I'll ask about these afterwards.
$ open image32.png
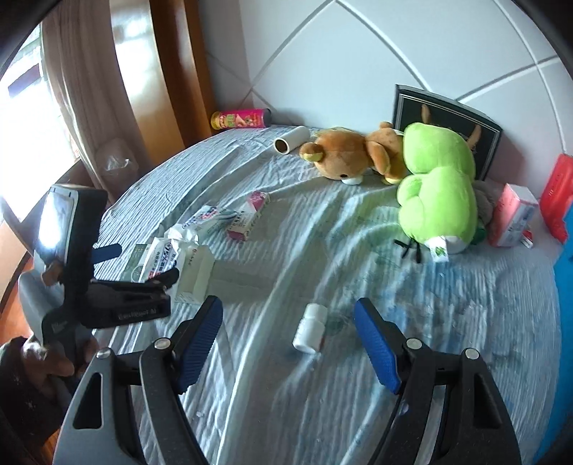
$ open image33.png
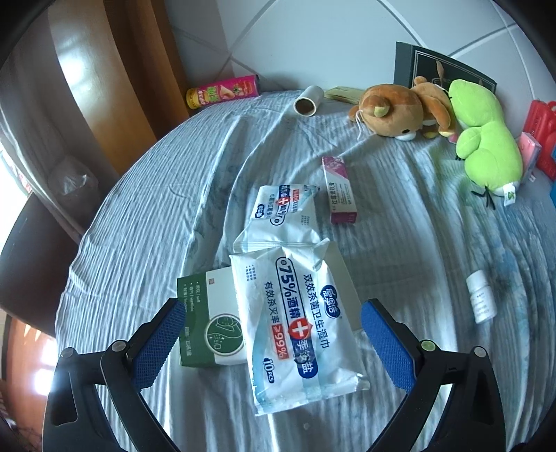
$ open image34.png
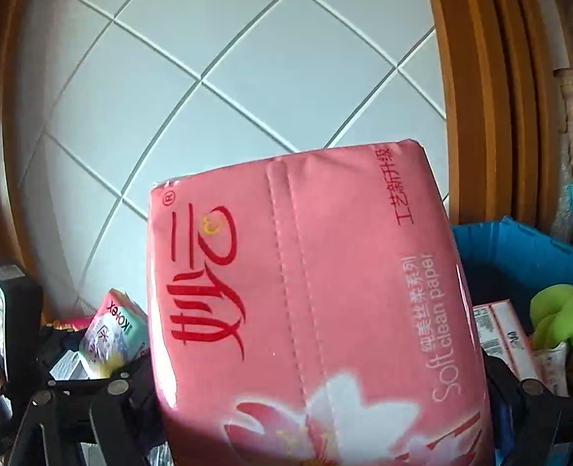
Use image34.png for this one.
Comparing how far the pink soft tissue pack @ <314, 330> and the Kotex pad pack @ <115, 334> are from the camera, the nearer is the pink soft tissue pack.
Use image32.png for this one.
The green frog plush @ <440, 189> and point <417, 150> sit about 7.5 cm from each other.
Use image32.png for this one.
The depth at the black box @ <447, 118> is 32.9 cm.
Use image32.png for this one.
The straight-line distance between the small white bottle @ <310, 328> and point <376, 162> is 27.4 cm.
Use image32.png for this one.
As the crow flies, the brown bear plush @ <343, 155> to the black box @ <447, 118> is 29.1 cm.
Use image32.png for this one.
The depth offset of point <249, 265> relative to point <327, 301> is 4.5 cm.
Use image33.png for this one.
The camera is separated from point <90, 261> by 24.6 cm.
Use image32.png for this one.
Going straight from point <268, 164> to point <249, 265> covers 27.1 cm.
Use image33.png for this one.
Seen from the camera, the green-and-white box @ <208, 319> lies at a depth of 14.5 cm.
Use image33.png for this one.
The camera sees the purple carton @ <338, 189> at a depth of 22.7 cm.
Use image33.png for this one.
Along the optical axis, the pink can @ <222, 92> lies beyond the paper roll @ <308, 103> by 10.0 cm.
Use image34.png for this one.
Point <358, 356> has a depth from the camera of 6.9 cm.
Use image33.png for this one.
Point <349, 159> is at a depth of 28.0 cm.
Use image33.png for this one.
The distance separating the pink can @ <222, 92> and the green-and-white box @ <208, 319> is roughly 56.5 cm.
